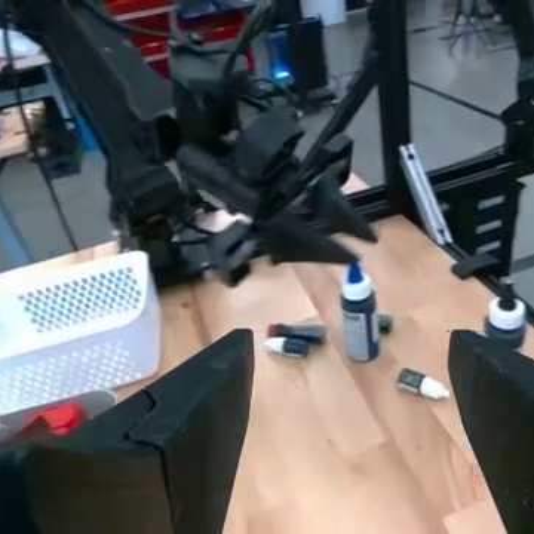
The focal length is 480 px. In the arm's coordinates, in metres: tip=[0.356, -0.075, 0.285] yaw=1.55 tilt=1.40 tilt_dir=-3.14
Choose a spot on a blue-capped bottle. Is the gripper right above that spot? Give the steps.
Blue-capped bottle: pixel (355, 310)
Going straight down, the gripper lands: below the image
Error right in the image: about 0.001 m
Error up in the image: about 0.297 m
Image right, in the arm's axes = (cos(yaw), sin(yaw)) = (cos(1.55), sin(1.55)) = (0.021, 1.000)
Image up, in the arm's axes = (-sin(yaw), cos(yaw)) = (-1.000, 0.021)
Move = error right * image right + error up * image up = 0.001 * (0.021, 1.000) + 0.297 * (-1.000, 0.021) = (-0.297, 0.007) m
New position = tip + move = (0.356, -0.075) + (-0.297, 0.007) = (0.059, -0.068) m
Length of the move = sqrt((-0.297)^2 + 0.007^2) = 0.297 m
Lined up (within 0.02 m)? 0.297 >= 0.02, so no
